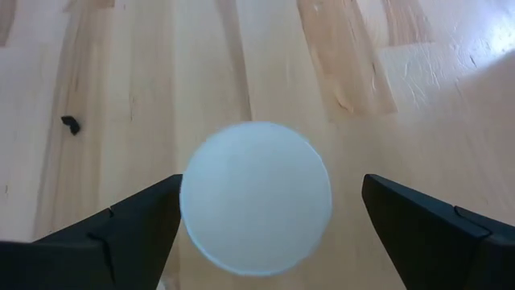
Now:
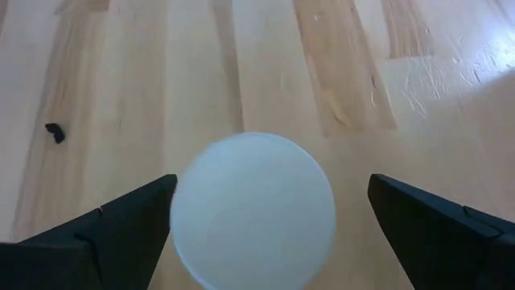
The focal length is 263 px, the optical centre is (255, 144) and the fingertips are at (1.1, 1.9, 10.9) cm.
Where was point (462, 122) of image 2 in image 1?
[460, 105]
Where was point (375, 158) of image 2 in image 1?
[376, 142]
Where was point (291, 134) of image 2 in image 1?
[296, 121]
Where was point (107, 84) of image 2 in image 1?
[118, 77]
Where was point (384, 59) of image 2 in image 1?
[383, 47]
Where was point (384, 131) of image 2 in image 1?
[384, 116]
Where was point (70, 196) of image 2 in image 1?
[88, 190]
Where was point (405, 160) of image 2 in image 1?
[406, 144]
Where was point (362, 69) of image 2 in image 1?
[363, 57]
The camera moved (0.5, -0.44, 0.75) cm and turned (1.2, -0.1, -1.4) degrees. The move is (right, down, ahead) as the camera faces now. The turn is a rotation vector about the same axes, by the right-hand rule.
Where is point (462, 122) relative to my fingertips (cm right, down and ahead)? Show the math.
Match in image 1: (460, 105)
Lens distortion: small
Without the rotation = (460, 105) rotated by (-1.2, 0.1, 1.4) degrees = (461, 116)
Parallax in y = 116 − 122 = -6 px, too small to triangulate
Depth by eye ≈ 15.5 cm
Right of the camera ≈ 12.4 cm
Down from the camera ≈ -1.3 cm
Offset = (right, down, depth) − fingertips = (12.4, -1.3, 15.5) − (1.1, 1.9, 10.9) = (11.3, -3.2, 4.6) cm
Between the fingers? no
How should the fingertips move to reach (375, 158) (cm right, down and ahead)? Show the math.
Match in image 1: (376, 142)
Lens distortion: small
Without the rotation = (376, 142) rotated by (-1.2, 0.1, 1.4) degrees = (377, 150)
Parallax in y = 150 − 158 = -8 px, too small to triangulate
Depth by eye ≈ 14.8 cm
Right of the camera = (x − centre x) × depth ÷ focal length = (375 − 255) × 14.8 ÷ 263 = 6.8 cm
Down from the camera = (y − centre y) × depth ÷ focal length = (158 − 144) × 14.8 ÷ 263 = 0.8 cm
Offset = (right, down, depth) − fingertips = (6.8, 0.8, 14.8) − (1.1, 1.9, 10.9) = (5.7, -1.1, 3.9) cm
Between the fingers? no
